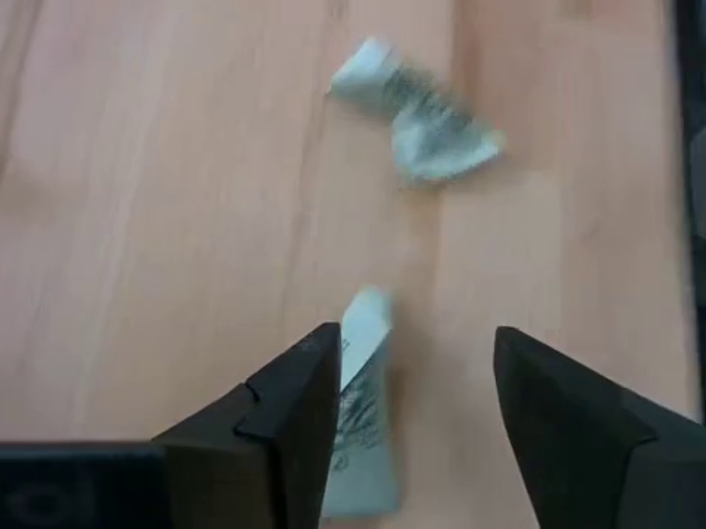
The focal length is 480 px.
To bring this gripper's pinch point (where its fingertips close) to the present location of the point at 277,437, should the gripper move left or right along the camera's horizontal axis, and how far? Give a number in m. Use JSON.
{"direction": "left", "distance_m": 0.026}

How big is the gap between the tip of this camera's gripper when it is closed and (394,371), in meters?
0.04

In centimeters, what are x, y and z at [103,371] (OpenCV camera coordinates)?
(-6.6, 2.8, 12.9)

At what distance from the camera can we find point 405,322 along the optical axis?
147 millimetres

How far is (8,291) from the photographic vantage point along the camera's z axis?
5.11 inches

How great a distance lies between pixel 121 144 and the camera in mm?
145

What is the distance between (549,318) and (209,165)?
0.12m

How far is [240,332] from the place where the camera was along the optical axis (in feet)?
0.45

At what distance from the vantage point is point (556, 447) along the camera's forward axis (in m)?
0.07

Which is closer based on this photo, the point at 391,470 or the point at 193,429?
the point at 193,429

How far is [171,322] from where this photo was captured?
0.14 metres

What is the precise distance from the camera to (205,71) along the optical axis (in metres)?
0.16

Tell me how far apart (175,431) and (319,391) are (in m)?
0.03

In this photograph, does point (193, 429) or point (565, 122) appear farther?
point (565, 122)

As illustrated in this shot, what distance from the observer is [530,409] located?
0.08 m

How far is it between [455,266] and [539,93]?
0.08m

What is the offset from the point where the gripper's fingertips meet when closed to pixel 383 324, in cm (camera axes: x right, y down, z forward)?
(-0.8, -0.3, 2.8)

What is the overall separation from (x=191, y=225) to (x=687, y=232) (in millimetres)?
183

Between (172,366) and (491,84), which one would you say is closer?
(172,366)

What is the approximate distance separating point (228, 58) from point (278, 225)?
61 millimetres

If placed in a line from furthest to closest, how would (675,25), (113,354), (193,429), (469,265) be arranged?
1. (675,25)
2. (469,265)
3. (113,354)
4. (193,429)

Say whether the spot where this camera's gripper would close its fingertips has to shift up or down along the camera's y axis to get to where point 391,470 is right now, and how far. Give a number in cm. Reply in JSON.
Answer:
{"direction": "down", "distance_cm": 3.9}

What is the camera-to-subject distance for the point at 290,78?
0.534ft

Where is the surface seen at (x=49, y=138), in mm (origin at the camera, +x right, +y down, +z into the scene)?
(-87, -36, 142)

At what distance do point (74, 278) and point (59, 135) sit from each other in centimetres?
4.3

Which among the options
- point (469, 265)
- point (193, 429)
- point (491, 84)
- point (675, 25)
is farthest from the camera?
point (675, 25)

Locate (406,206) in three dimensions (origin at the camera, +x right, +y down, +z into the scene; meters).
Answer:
(0.018, -0.019, 0.157)
